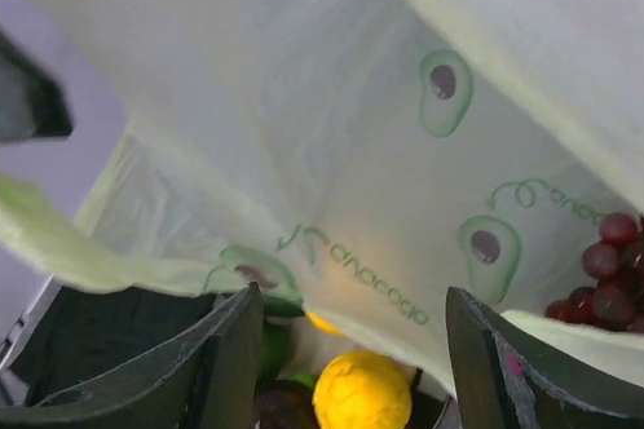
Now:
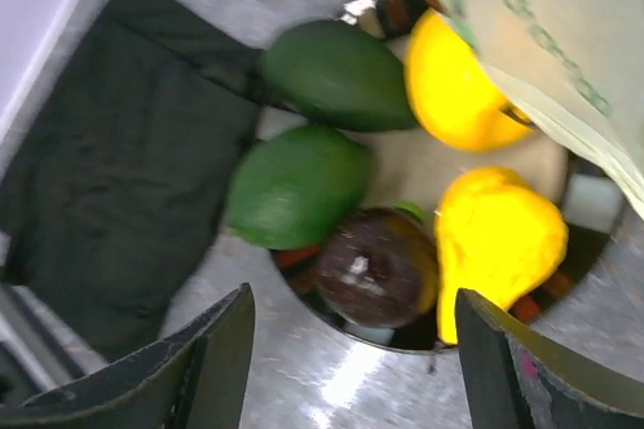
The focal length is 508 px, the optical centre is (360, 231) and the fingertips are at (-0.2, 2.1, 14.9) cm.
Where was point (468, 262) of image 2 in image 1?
out of view
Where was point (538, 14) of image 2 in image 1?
[362, 259]
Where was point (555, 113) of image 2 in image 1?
[378, 333]
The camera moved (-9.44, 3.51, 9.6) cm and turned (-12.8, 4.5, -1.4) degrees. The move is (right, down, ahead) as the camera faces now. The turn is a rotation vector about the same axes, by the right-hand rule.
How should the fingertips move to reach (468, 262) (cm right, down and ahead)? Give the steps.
Match in image 1: out of view, so can't triangulate
Estimated depth ≈ 24.1 cm
Right of the camera = (x - centre x) * depth / focal length = (468 - 360) * 24.1 / 508 = 5.1 cm
Down from the camera = (y - centre y) * depth / focal length = (262 - 231) * 24.1 / 508 = 1.5 cm
Offset = (right, down, depth) - fingertips = (5.1, 1.5, 24.1) - (-0.2, 2.1, 14.9) = (5.3, -0.6, 9.2) cm
Is that point where the fingertips would close? no
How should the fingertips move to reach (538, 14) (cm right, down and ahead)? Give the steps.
Match in image 1: (362, 259)
Lens distortion: small
With the camera's turn undone = (362, 259) rotated by (12.8, -4.5, 1.4) degrees = (322, 144)
Parallax in x = 322 - 538 = -216 px
Pixels from centre = 322 - 360 = -38 px
Depth = (focal length * move right - pixels from centre * move ahead) / parallax = (508 * (-9.44) - (-38) * 9.6) / (-216) = (-4795.52 - (-364.8)) / (-216) = -4430.72 / (-216) = 20.5 cm
Right of the camera = (x - centre x) * depth / focal length = (538 - 360) * 20.5 / 508 = 7.2 cm
Down from the camera = (y - centre y) * depth / focal length = (14 - 231) * 20.5 / 508 = -8.8 cm
Offset = (right, down, depth) - fingertips = (7.2, -8.8, 20.5) - (-0.2, 2.1, 14.9) = (7.4, -10.9, 5.6) cm
Is that point where the fingertips would close? no
